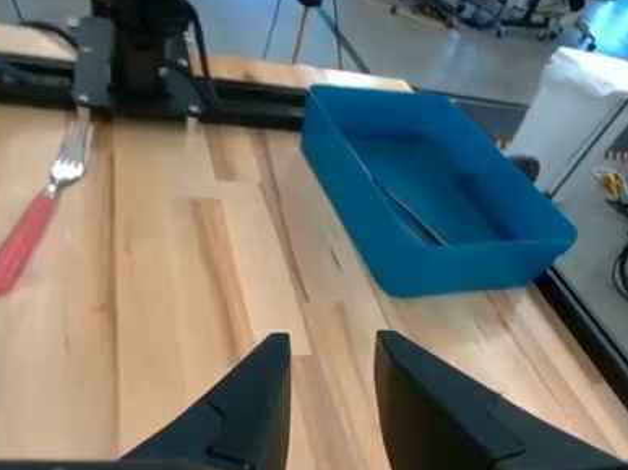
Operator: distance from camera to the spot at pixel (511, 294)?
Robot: roughly 0.501 m
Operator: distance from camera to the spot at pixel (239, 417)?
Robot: roughly 0.067 m
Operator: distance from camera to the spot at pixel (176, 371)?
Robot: roughly 0.337 m
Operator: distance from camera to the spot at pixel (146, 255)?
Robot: roughly 0.408 m
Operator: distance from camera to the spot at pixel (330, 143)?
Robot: roughly 0.518 m
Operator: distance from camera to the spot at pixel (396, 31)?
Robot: roughly 3.677 m
